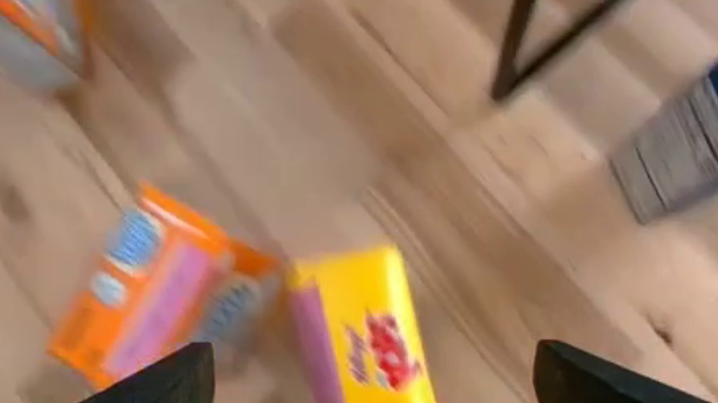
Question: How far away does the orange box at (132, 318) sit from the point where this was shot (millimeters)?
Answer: 187 mm.

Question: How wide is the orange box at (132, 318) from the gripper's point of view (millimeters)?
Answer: 41 mm.

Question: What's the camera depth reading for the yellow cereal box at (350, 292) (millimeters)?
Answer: 176 mm.

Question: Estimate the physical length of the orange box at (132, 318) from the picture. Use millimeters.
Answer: 71 mm.

